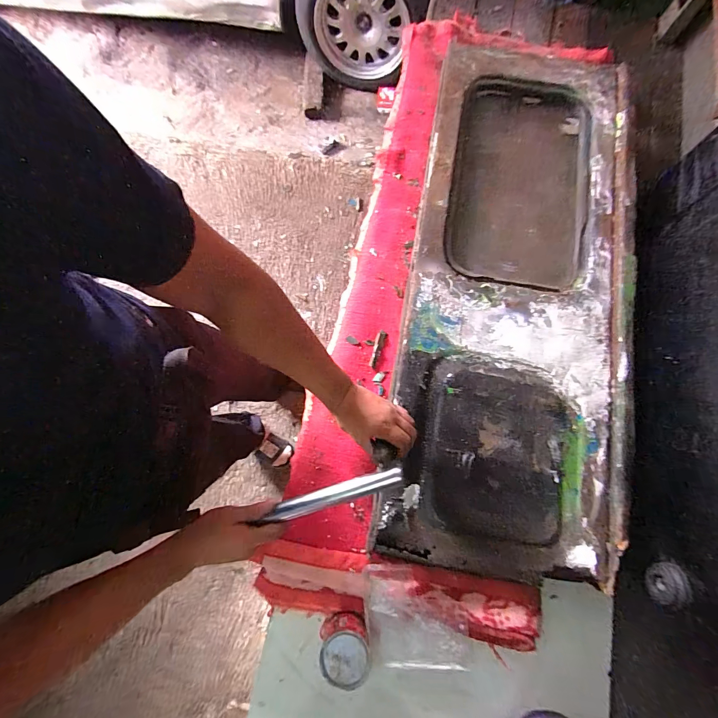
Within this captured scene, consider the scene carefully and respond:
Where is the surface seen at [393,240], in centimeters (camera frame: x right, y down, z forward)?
(7.0, -23.9, 71.8)

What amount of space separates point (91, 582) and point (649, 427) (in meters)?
0.778

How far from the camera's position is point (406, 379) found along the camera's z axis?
59.1 centimetres

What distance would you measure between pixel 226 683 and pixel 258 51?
248.8 cm

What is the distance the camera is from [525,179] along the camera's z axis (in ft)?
2.300

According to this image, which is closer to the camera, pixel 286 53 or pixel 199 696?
pixel 199 696

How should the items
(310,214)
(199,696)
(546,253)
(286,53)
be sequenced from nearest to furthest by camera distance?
(546,253) < (199,696) < (310,214) < (286,53)

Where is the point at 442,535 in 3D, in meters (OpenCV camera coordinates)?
(0.127, 0.268, 0.542)

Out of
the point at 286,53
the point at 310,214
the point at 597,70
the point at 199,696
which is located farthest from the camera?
the point at 286,53

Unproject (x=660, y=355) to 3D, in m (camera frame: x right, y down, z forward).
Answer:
(0.481, -0.006, 0.568)

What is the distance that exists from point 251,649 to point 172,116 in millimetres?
2153

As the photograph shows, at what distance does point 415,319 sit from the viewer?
0.616 m

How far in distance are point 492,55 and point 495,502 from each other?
34.97 inches

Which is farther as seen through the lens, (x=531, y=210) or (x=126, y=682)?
(x=126, y=682)

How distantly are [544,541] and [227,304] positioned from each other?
561 mm

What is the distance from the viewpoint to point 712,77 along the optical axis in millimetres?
733

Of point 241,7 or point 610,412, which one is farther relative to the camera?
point 241,7

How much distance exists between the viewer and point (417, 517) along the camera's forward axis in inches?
21.54

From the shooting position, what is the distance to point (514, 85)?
73.3 cm

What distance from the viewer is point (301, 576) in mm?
570

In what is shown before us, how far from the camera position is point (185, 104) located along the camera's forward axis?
65.35 inches

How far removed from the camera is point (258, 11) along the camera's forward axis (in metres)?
1.490

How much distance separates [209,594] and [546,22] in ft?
6.178
